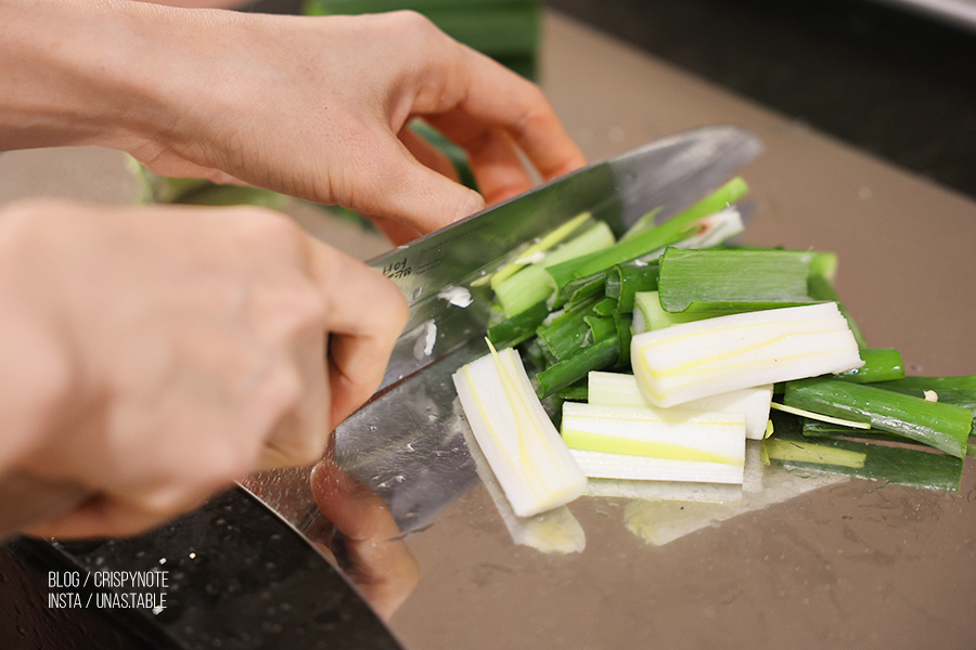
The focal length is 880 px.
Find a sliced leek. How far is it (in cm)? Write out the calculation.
Location: (742, 352)
Edge pixels: (633, 369), (850, 335)
Apparent span = sqrt((850 - 633)^2 + (369 - 335)^2) = 220 px
Physical span: about 6.0 cm
Depth = focal length * physical span / apparent span = 880 * 6.0 / 220 = 24.0 cm
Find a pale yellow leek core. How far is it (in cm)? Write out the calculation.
Location: (516, 434)
Edge pixels: (477, 361), (555, 506)
Apparent span = sqrt((555 - 477)^2 + (506 - 361)^2) = 165 px
Physical span: about 4.5 cm
Depth = focal length * physical span / apparent span = 880 * 4.5 / 165 = 24.0 cm
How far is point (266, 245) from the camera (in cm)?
17.7
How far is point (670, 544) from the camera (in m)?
0.23
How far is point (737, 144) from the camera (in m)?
0.34
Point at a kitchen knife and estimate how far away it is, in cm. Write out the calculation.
Location: (460, 321)
Edge pixels: (291, 520), (720, 126)
Apparent span = sqrt((720 - 291)^2 + (520 - 126)^2) = 582 px
Physical span: about 17.9 cm
Depth = focal length * physical span / apparent span = 880 * 17.9 / 582 = 27.1 cm
